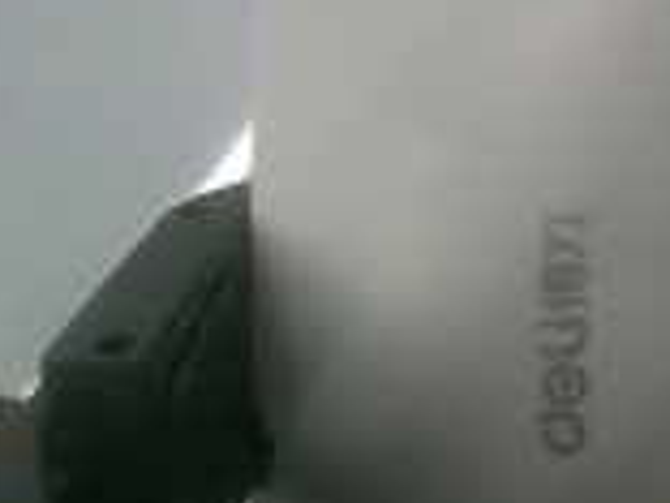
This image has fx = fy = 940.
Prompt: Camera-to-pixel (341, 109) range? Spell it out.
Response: nine centimetres

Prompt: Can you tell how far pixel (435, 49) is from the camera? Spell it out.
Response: nine centimetres

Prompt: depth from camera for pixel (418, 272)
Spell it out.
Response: nine centimetres

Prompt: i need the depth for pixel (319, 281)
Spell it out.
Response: nine centimetres

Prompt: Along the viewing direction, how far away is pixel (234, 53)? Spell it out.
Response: twelve centimetres

